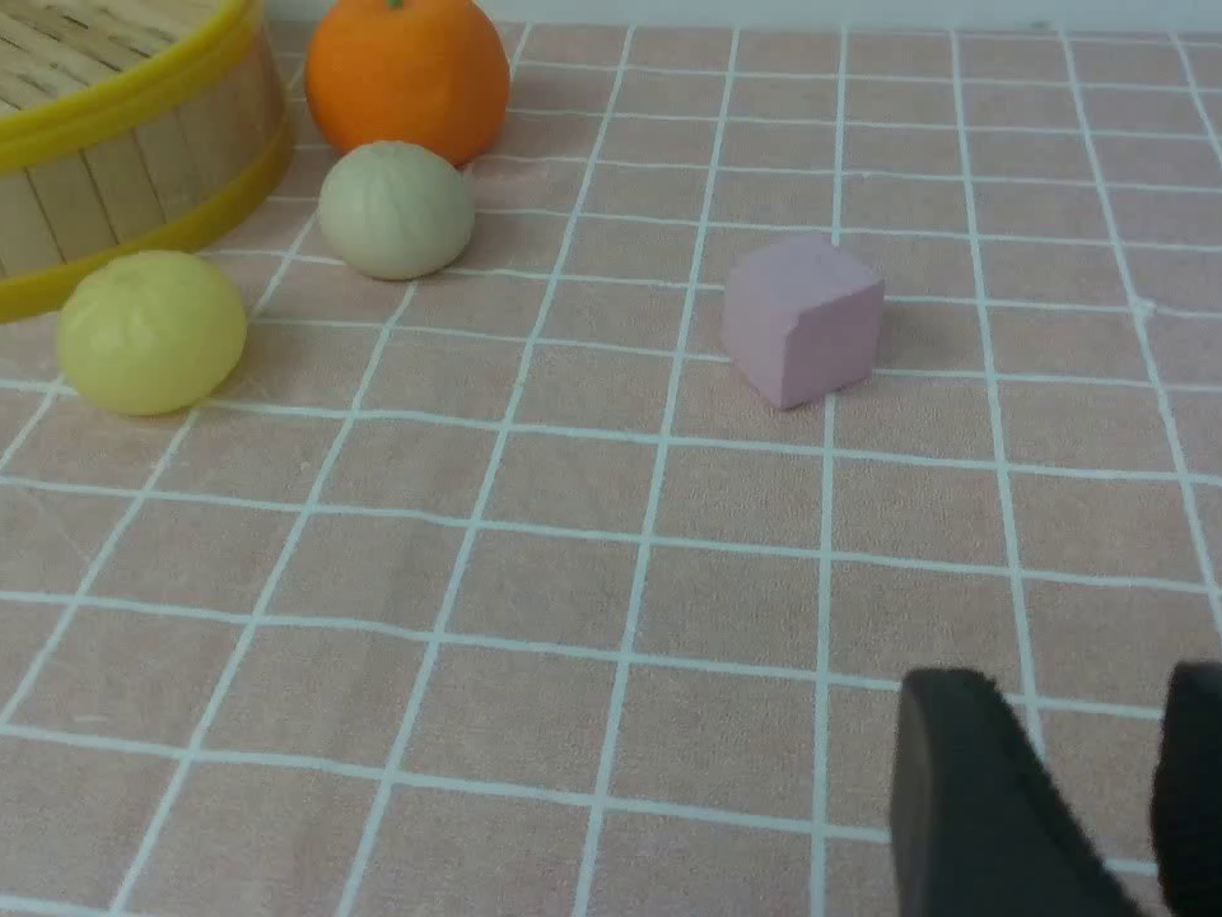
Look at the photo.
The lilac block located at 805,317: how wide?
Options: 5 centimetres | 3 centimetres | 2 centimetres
5 centimetres
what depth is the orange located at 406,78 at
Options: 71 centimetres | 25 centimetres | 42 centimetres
42 centimetres
